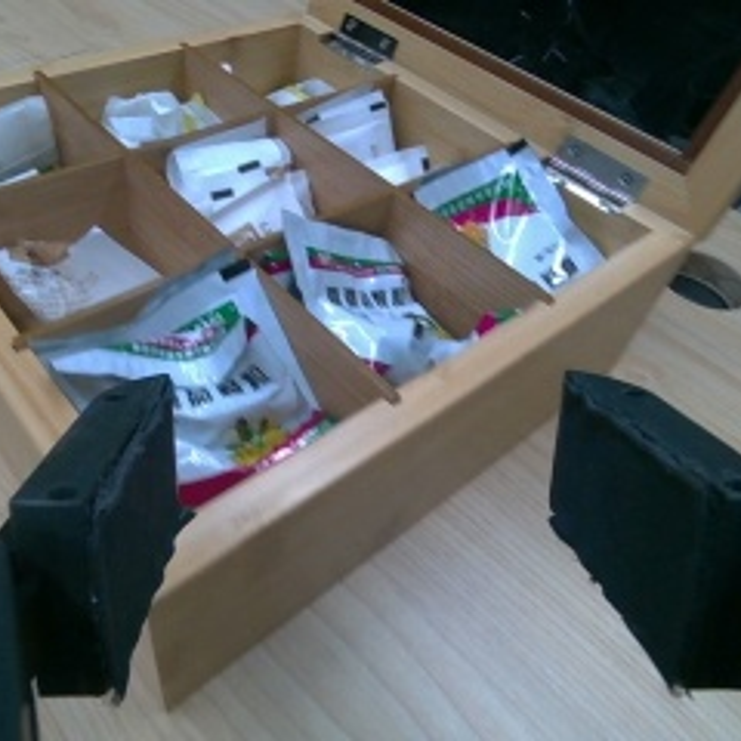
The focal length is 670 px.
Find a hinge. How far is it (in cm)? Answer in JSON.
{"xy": [585, 171], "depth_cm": 26.8}
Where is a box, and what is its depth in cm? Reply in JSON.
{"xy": [291, 529], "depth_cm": 16.0}
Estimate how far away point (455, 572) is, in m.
0.23
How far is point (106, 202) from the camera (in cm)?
24.7
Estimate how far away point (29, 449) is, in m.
0.17
